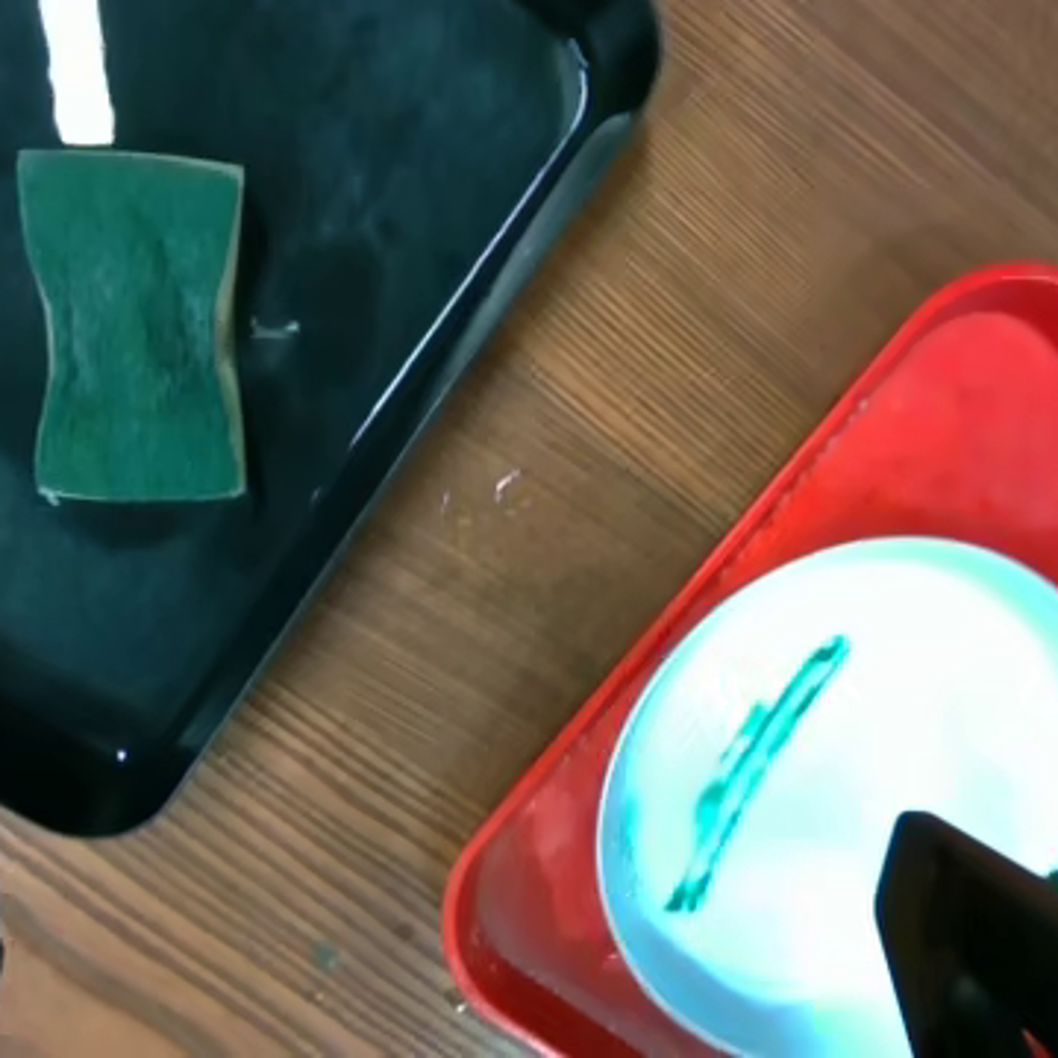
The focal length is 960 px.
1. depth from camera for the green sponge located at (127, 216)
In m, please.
0.238 metres
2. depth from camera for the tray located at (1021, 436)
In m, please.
0.310 metres
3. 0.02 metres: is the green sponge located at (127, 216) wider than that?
Yes
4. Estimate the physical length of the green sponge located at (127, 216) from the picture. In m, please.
0.087 metres
